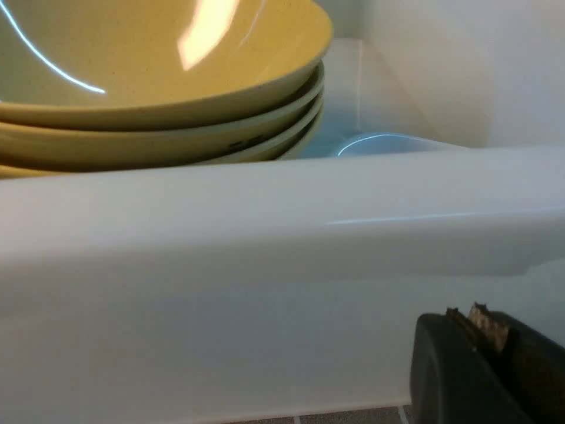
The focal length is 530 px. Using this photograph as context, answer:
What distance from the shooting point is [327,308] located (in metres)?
0.157

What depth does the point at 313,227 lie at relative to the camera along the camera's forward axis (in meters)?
0.124

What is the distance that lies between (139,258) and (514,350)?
0.263ft

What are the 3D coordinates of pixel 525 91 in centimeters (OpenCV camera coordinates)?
(14.5, -7.2, 32.7)

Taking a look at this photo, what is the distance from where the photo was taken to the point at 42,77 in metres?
0.328

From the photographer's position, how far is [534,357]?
96 mm

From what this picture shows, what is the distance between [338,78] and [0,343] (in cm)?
44.0

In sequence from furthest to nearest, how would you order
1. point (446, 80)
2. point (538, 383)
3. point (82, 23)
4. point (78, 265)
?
point (446, 80) → point (82, 23) → point (78, 265) → point (538, 383)

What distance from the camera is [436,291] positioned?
0.513 feet

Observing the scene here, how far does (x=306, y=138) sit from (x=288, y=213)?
0.507 ft

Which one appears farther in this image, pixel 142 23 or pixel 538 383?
pixel 142 23

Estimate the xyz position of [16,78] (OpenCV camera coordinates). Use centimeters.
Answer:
(-16.0, -8.1, 31.6)

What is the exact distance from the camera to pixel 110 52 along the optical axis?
0.352 metres

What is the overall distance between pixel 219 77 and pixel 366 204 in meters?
0.236

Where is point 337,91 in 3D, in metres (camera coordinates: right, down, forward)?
(0.052, -0.114, 0.507)

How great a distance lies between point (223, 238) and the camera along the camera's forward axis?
12.2cm

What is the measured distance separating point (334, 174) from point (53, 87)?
10.21 inches

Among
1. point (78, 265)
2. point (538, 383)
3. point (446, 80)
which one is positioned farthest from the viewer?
point (446, 80)

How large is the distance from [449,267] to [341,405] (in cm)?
10.8

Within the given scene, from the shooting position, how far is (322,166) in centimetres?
13.8

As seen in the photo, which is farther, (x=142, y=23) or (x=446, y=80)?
(x=446, y=80)

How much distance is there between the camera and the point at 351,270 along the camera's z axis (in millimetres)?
134

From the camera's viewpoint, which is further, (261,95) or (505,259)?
(261,95)
